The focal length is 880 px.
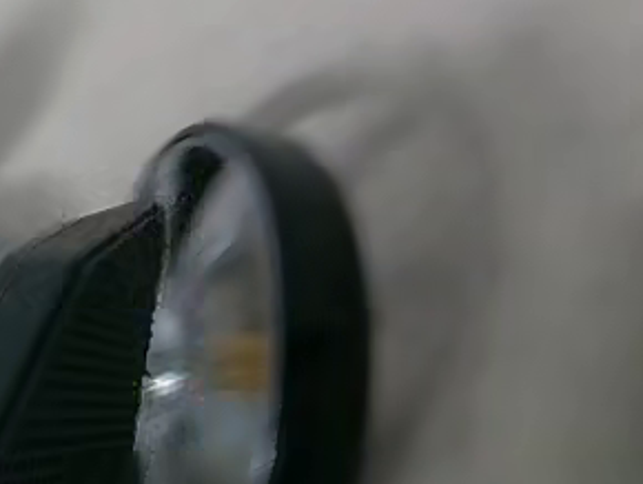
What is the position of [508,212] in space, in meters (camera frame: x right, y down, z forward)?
(0.031, -0.005, 0.145)

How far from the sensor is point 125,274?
0.09 m

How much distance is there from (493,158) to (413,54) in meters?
0.03

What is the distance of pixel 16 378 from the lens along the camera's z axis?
6.5 cm

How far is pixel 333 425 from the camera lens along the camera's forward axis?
0.13 m

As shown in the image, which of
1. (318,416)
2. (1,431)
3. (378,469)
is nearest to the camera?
(1,431)

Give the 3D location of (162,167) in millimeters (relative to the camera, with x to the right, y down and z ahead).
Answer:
(-29, -14, 160)

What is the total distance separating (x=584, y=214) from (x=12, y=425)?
96mm

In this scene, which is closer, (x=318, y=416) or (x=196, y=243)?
(x=318, y=416)

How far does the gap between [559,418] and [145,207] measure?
0.07 m

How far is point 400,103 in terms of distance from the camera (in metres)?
0.17

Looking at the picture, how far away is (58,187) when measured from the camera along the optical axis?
9.48 inches

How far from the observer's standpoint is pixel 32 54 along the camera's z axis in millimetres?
262

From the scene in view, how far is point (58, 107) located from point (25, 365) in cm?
19.4

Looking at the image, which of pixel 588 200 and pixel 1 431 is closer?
pixel 1 431

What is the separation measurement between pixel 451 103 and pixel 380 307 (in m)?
0.04

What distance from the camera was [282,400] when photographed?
0.415ft

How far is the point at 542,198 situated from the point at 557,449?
3.9 centimetres

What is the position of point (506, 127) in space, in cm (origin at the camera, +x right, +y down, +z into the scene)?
(3.2, -1.9, 14.8)

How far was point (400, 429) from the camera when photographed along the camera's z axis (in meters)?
0.15

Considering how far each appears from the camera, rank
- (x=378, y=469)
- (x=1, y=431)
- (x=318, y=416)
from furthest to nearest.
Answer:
(x=378, y=469) → (x=318, y=416) → (x=1, y=431)

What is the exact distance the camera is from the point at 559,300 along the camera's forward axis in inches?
5.29
